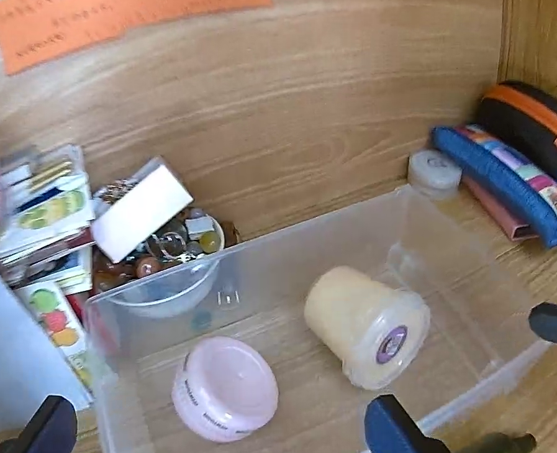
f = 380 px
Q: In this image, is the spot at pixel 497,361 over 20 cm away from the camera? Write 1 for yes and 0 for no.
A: 1
